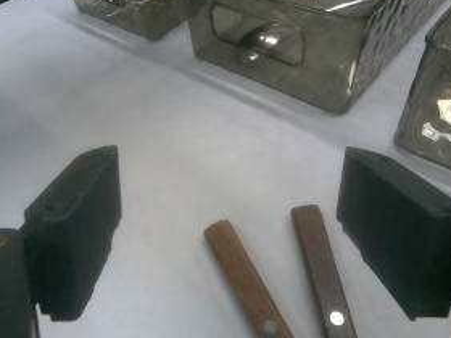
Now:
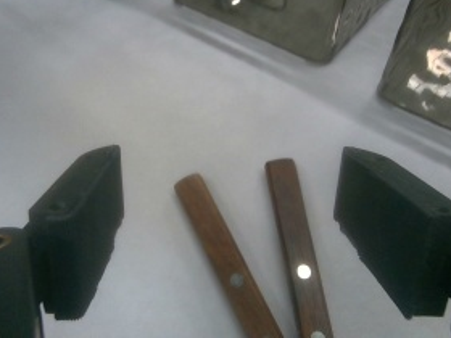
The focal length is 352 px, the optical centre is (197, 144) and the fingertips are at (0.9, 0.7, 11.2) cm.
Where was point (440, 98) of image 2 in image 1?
out of view
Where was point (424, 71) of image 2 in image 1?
[437, 120]
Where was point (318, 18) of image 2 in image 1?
[334, 72]
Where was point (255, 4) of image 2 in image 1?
[273, 59]
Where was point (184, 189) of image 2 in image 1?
[213, 235]
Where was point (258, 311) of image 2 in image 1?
out of view
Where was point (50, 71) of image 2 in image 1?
[78, 120]
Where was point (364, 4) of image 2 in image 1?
[376, 59]
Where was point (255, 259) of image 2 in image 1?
[286, 307]
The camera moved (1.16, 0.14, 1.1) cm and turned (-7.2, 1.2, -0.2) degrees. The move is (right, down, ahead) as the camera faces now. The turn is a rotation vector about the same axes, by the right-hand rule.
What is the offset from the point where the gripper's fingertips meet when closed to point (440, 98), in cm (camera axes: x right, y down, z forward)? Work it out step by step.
Match in image 1: out of view, so can't triangulate
Depth by eye: about 18.7 cm
Right of the camera: about 13.1 cm
Down from the camera: about -2.5 cm
Offset = (right, down, depth) - fingertips = (13.1, -2.5, 18.7) - (0.9, 0.7, 11.2) = (12.2, -3.2, 7.5) cm
Between the fingers? no
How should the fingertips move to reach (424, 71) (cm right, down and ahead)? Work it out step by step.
Match in image 1: (437, 120)
Lens distortion: small
Corrected for the turn = (437, 120) rotated by (7.2, -1.2, 0.2) degrees = (430, 76)
Disparity in x = 430 - 424 = 6 px, too small to triangulate
Depth by eye: about 18.3 cm
Right of the camera = (x - centre x) * depth / focal length = (424 - 197) * 18.3 / 352 = 11.8 cm
Down from the camera = (y - centre y) * depth / focal length = (71 - 144) * 18.3 / 352 = -3.8 cm
Offset = (right, down, depth) - fingertips = (11.8, -3.8, 18.3) - (0.9, 0.7, 11.2) = (10.9, -4.5, 7.1) cm
Between the fingers? no
